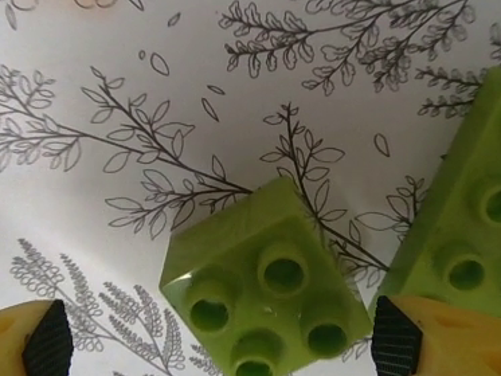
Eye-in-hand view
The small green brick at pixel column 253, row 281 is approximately 3 centimeters in width.
